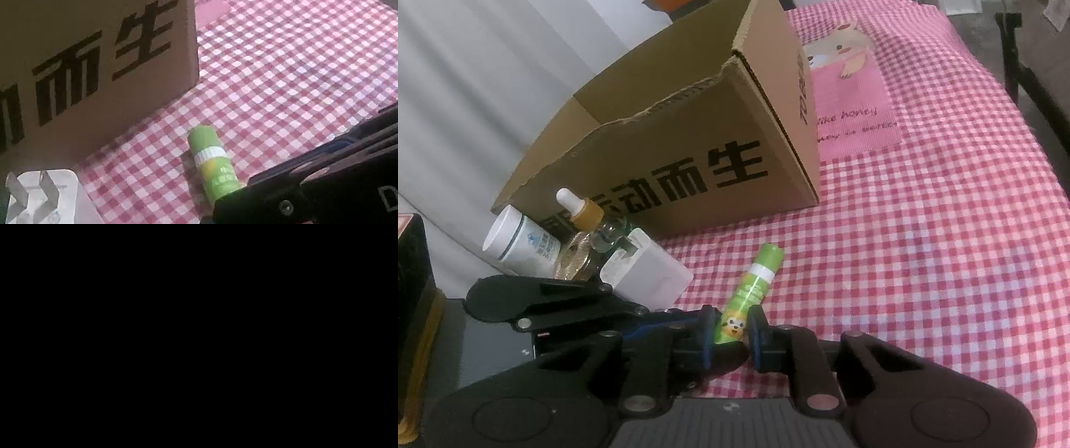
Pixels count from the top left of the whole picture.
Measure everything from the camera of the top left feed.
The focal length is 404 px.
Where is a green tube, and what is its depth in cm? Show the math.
Location: (212, 169)
Endpoints: (197, 169), (226, 154)
Size in pixels = √((226 - 197)² + (169 - 154)²) = 33 px
Physical size ≈ 1.4 cm
Distance = focal length · physical size / size in pixels = 404 · 1.4 / 33 = 17.1 cm
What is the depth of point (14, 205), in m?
0.120
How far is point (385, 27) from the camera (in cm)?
26.0
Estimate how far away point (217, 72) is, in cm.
22.4
